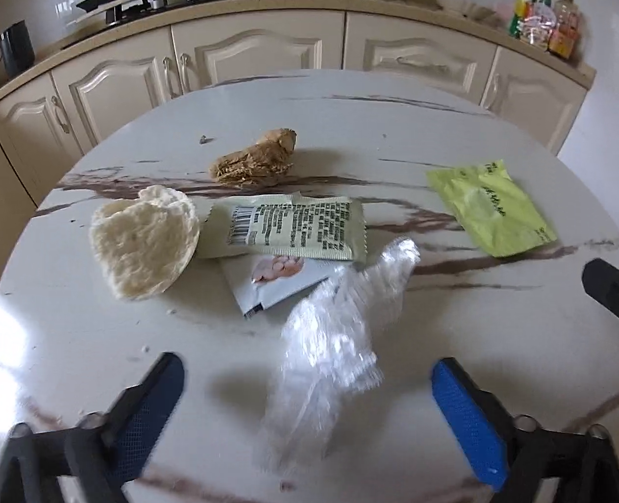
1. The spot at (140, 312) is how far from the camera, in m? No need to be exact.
0.14
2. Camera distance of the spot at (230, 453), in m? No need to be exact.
0.10
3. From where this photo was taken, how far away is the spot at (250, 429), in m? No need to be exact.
0.11
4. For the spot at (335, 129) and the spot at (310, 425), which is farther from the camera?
spot at (335, 129)
